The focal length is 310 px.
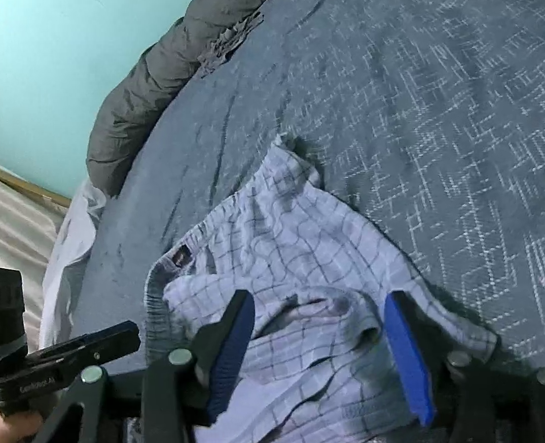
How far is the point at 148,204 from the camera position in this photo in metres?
0.590

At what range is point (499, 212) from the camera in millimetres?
100

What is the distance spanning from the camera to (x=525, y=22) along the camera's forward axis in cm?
10.7

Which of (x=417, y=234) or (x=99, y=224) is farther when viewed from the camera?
(x=99, y=224)

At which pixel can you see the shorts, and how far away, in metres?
(299, 317), 0.162 metres

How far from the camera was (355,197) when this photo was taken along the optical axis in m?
0.174

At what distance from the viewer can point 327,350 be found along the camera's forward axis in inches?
5.43

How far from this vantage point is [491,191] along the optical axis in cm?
10.6

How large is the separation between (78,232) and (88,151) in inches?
17.02

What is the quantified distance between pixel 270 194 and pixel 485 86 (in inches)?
5.97

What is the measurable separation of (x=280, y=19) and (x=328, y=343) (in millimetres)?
548

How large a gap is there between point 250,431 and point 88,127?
1695 mm

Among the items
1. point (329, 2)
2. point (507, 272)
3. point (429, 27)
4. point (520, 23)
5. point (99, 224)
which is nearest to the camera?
point (507, 272)

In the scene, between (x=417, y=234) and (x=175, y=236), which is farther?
(x=175, y=236)

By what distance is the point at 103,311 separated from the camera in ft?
2.006

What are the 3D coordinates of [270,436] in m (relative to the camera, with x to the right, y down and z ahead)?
(-0.005, 0.115, 0.140)

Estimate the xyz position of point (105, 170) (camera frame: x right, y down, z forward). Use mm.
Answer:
(-631, -183, 1039)

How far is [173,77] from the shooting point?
2.753ft
